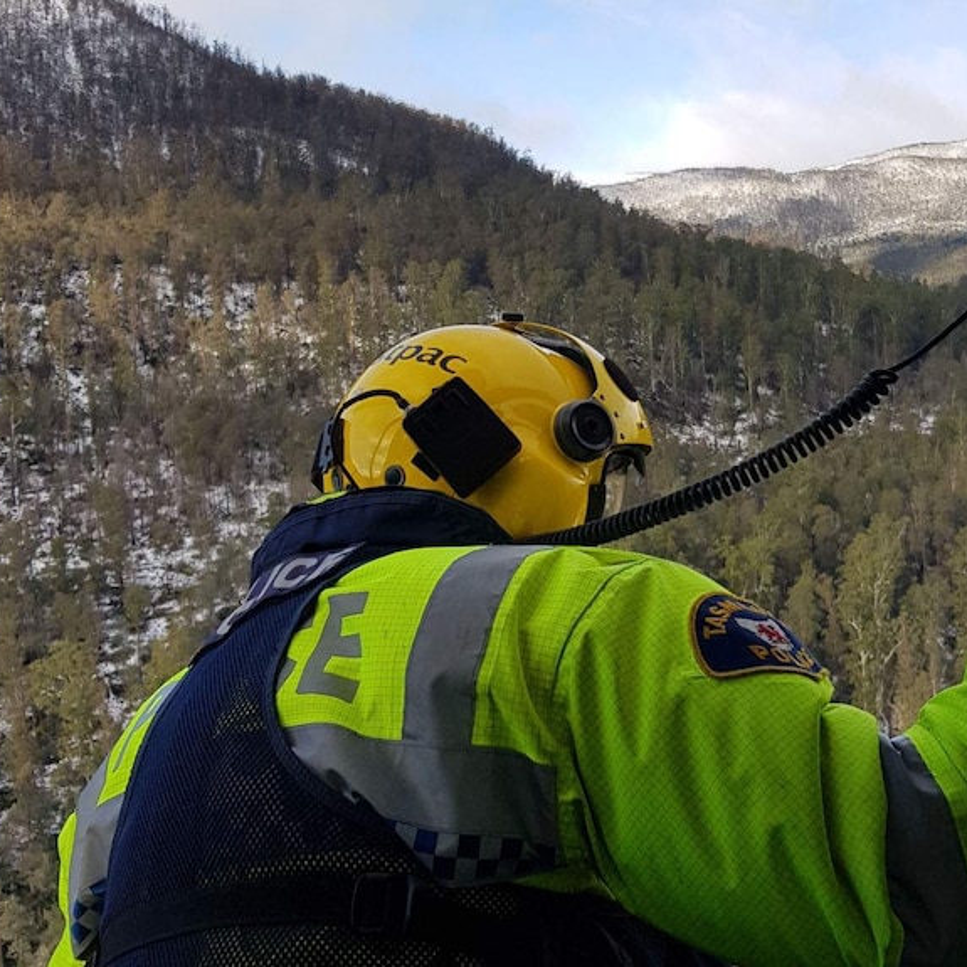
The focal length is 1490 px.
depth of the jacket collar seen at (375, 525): 1.032 m
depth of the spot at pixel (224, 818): 0.907 m
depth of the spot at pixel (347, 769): 0.885 m
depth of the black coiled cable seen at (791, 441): 1.341 m
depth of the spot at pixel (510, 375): 1.286 m
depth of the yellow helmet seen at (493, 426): 1.209 m
